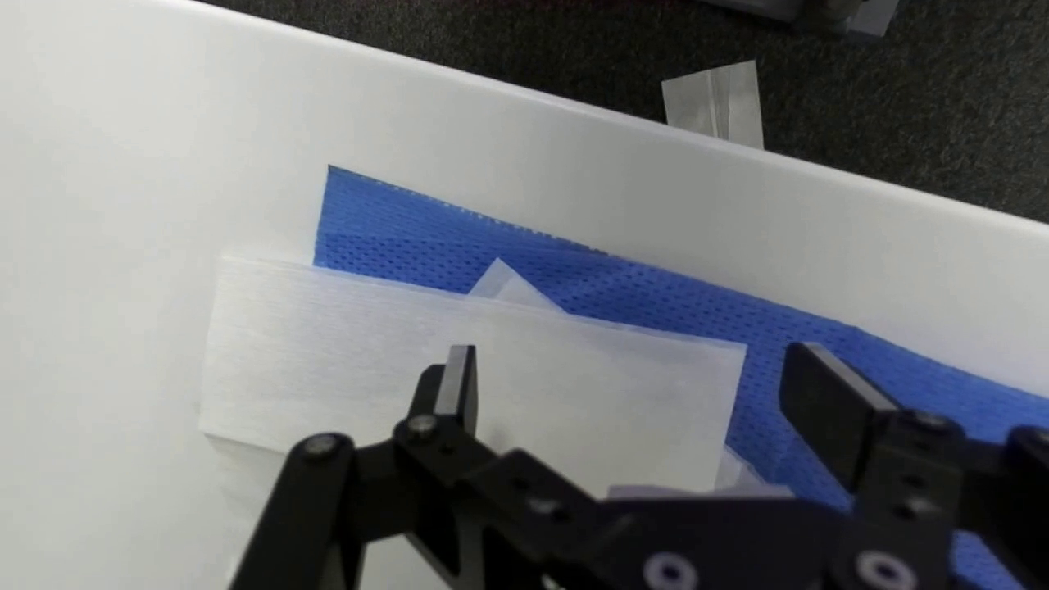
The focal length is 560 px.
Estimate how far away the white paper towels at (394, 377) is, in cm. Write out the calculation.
Physical size ≈ 19.8 cm
Edges: (206, 344), (724, 437)
Apparent size = sqrt((724 - 206)^2 + (437 - 344)^2) = 526 px
Depth = focal length * physical size / apparent size = 560 * 19.8 / 526 = 21.1 cm
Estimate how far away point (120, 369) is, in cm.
26.7
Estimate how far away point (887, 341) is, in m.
0.177
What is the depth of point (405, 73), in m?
0.200
